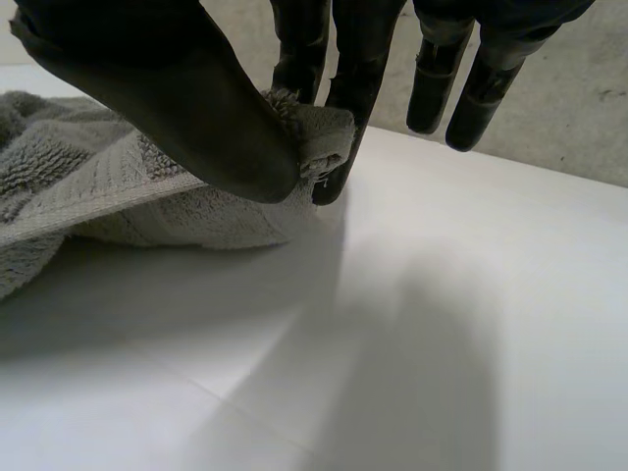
Point column 556, row 57 is at a depth of 49.3 cm.
Point column 467, row 437 lies at roughly 15.2 cm from the camera.
Of point column 601, row 342 and point column 473, row 254, the one sitting further away is point column 473, row 254.
The 3D distance between point column 443, row 343 and point column 473, row 254 comes to 10.9 cm.
Of point column 443, row 343 and point column 365, row 234, the lower depth value goes to point column 443, row 343.
The Euclidean distance from point column 601, row 342 to point column 365, row 234 measures 15.5 cm.
